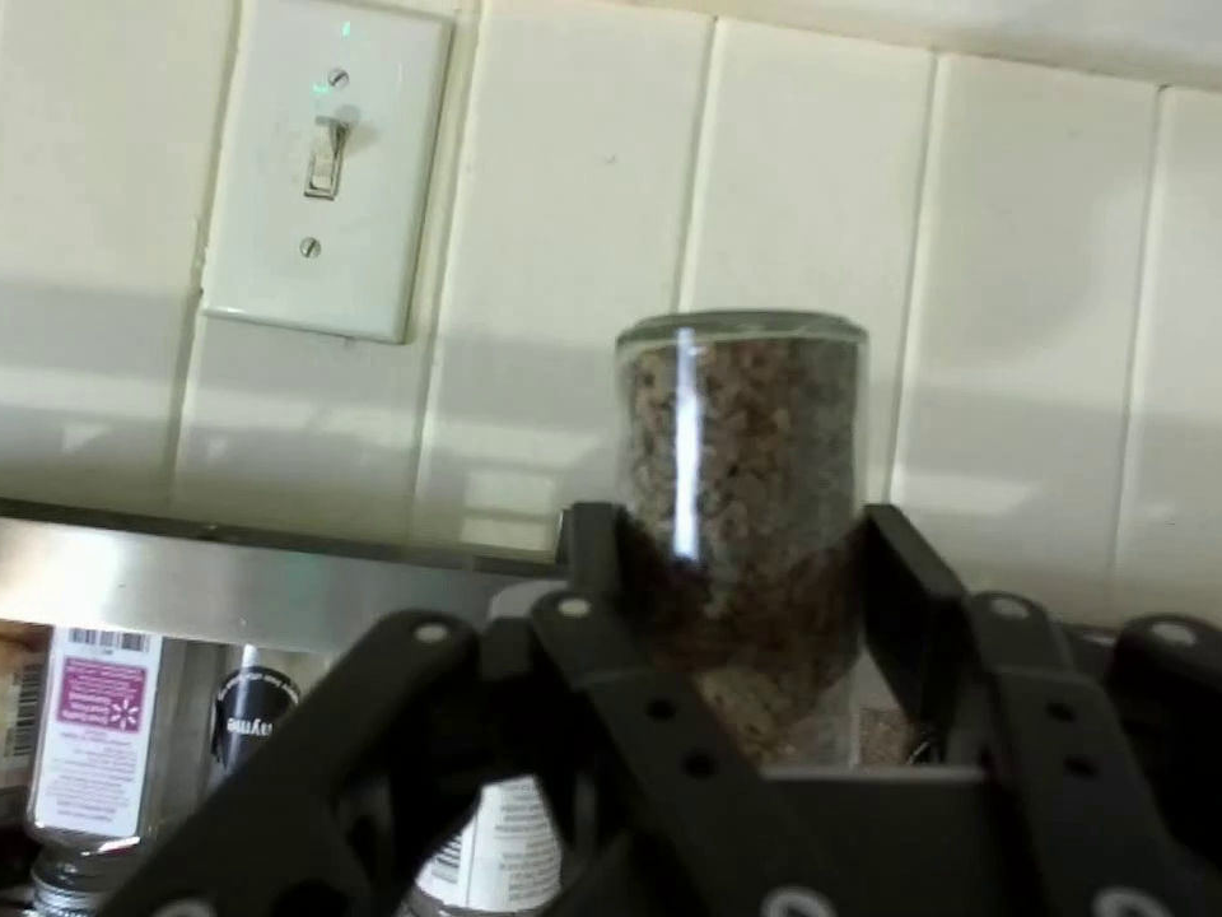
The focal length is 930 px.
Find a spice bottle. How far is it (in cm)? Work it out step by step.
Location: (742, 380)
Opposite edges: (623, 537), (849, 537)
Size in the image = 849 − 623 = 226 px
Real size ≈ 3.6 cm
Depth = focal length × real size ÷ size in the image = 930 × 3.6 ÷ 226 = 14.8 cm
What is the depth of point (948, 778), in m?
0.096
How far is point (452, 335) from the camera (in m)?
0.324
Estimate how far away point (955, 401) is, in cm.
33.0
